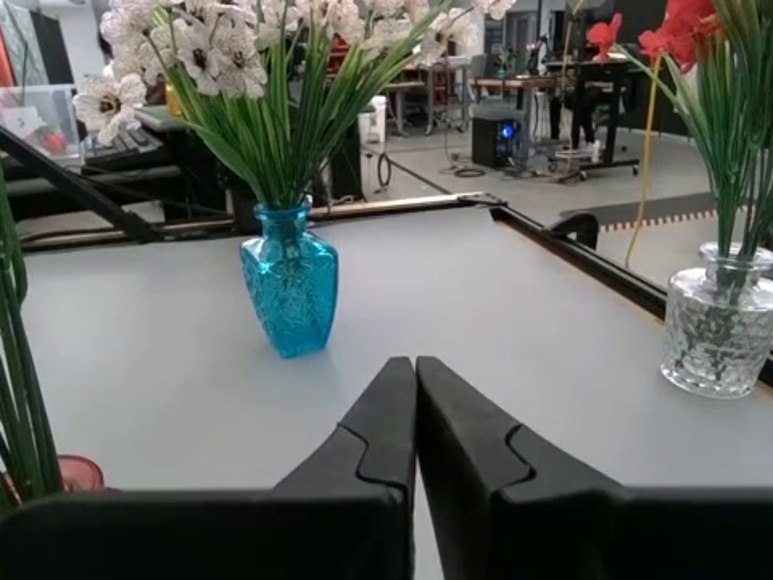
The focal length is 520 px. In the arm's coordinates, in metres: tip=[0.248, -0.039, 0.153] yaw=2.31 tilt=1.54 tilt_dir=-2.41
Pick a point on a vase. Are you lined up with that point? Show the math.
Vase: pixel (728, 305)
Going straight down, the gripper lands: below the picture
Error right in the picture ≈ 0.232 m
Error up in the picture ≈ 0.225 m
Picture right, in the arm's axes = (cos(yaw), sin(yaw)) = (cos(2.31), sin(2.31)) = (-0.674, 0.739)
Picture up, in the arm's axes = (-sin(yaw), cos(yaw)) = (-0.739, -0.674)
Move = error right × picture right + error up × picture up = 0.232 × (-0.674, 0.739) + 0.225 × (-0.739, -0.674) = (-0.323, 0.020) m
Target = tip + move = (0.248, -0.039) + (-0.323, 0.020) = (-0.075, -0.019) m
Distance to move = √((-0.323)² + 0.020²) = 0.324 m
Lined up (within 0.02 m)? 0.324 ≥ 0.02, so no
